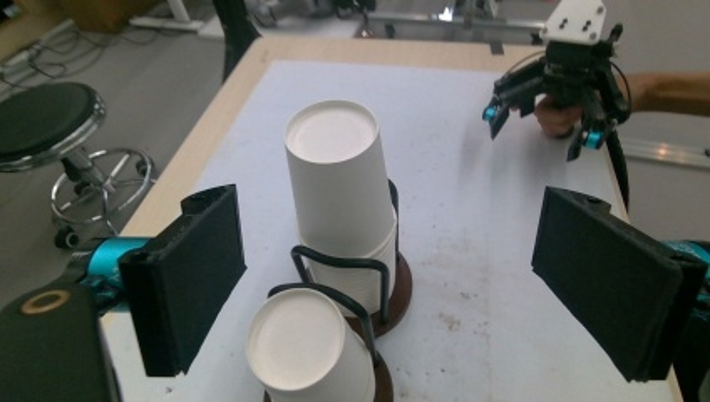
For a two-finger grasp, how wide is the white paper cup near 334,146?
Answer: 5.8 centimetres.
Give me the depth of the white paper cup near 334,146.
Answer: 20.7 centimetres.
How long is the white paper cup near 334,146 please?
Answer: 10.1 centimetres.
